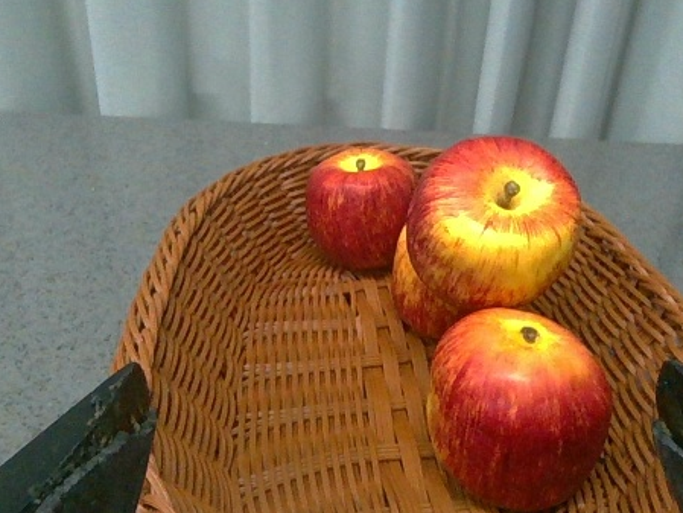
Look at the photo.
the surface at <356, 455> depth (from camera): 259 mm.
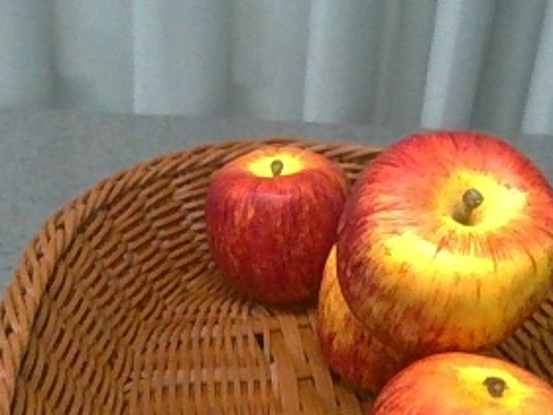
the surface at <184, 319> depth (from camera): 363 mm.
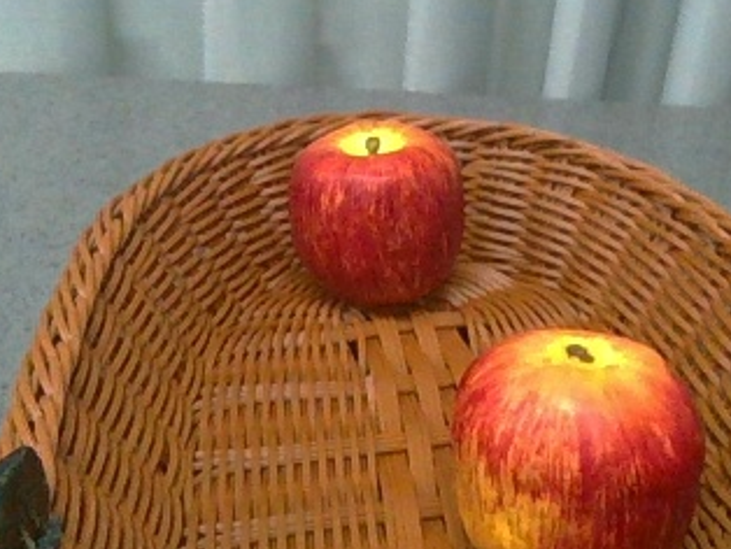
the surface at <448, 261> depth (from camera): 364 mm.
